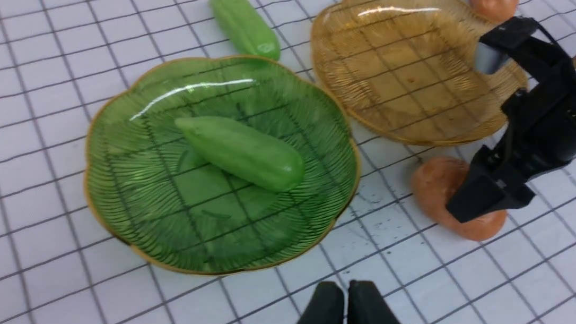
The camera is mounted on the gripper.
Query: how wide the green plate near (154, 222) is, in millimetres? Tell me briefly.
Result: The green plate near (154, 222) measures 243 millimetres across.
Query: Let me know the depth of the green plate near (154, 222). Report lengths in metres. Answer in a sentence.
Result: The z-distance from the camera to the green plate near (154, 222) is 0.440 metres.
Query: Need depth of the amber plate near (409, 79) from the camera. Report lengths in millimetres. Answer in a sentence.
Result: From where the picture was taken, the amber plate near (409, 79) is about 579 millimetres away.
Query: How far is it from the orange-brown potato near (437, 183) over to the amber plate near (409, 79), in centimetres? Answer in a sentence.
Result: The orange-brown potato near (437, 183) and the amber plate near (409, 79) sit about 18.7 centimetres from each other.
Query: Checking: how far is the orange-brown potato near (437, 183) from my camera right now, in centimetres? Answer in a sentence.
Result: Relative to the camera, the orange-brown potato near (437, 183) sits at a depth of 44.3 centimetres.
